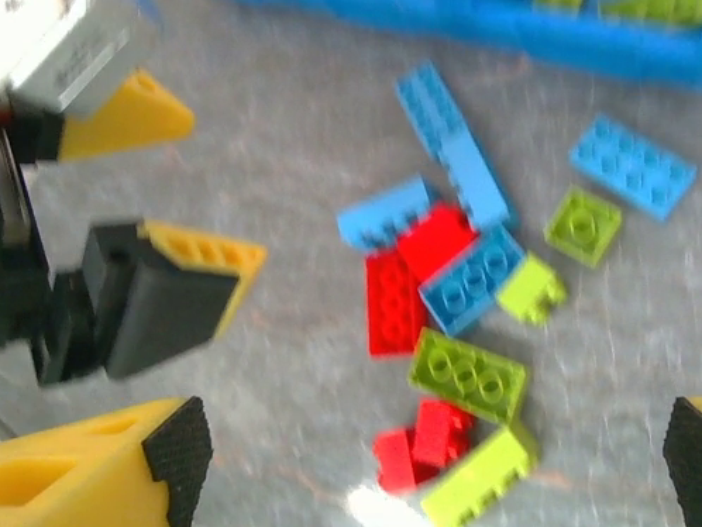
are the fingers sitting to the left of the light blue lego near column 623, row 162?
Yes.

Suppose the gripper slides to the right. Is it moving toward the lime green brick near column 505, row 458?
Yes.

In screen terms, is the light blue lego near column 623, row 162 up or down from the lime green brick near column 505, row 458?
Up.

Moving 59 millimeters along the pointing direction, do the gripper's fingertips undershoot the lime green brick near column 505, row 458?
Yes.

